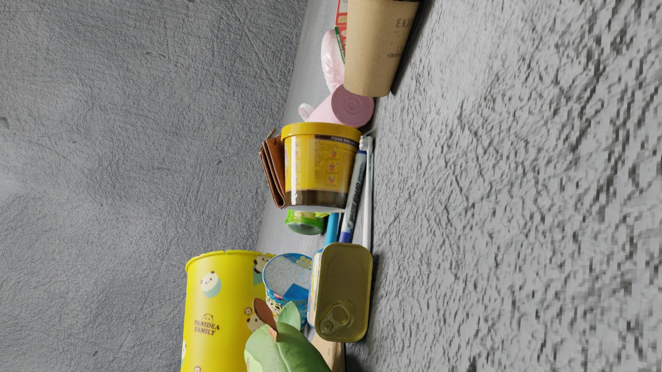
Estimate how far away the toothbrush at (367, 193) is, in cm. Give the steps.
Opposite edges: (366, 135), (369, 250)
Physical size across the view ≈ 14.2 cm
Apparent size = √((369 − 366)² + (250 − 135)²) = 115 px
Focal length ≈ 470 px
Distance from the camera = focal length × physical size ÷ apparent size = 470 × 14.2 ÷ 115 = 58.0 cm
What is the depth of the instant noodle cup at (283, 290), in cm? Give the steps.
Opposite edges: (307, 255), (300, 328)
Physical size across the view ≈ 12.0 cm
Apparent size = √((307 − 300)² + (328 − 255)²) = 73 px
Distance from the camera = focal length × physical size ÷ apparent size = 470 × 12.0 ÷ 73 = 77.3 cm
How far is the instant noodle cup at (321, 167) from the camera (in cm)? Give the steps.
Opposite edges: (321, 122), (321, 212)
Physical size across the view ≈ 13.0 cm
Apparent size = 212 − 122 = 90 px
Distance from the camera = focal length × physical size ÷ apparent size = 470 × 13.0 ÷ 90 = 67.9 cm
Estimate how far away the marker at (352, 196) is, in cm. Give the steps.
Opposite edges: (363, 150), (344, 242)
Physical size across the view ≈ 12.8 cm
Apparent size = √((363 − 344)² + (242 − 150)²) = 94 px
Distance from the camera = focal length × physical size ÷ apparent size = 470 × 12.8 ÷ 94 = 64.0 cm
